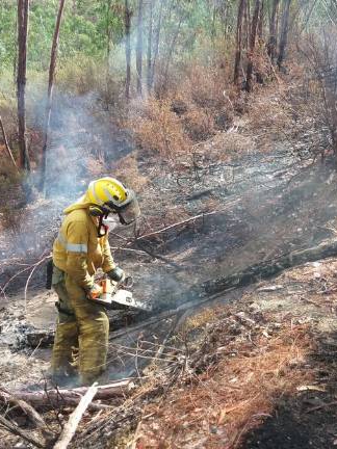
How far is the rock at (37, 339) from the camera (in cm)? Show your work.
Edge pixels: (24, 340), (53, 339)
Real size ≈ 29.0 cm
Size in pixels = √((53 - 24)² + (340 - 339)²) = 29 px
Focal length ≈ 570 px
Distance = focal length · real size / size in pixels = 570 · 29.0 / 29 = 570.0 cm
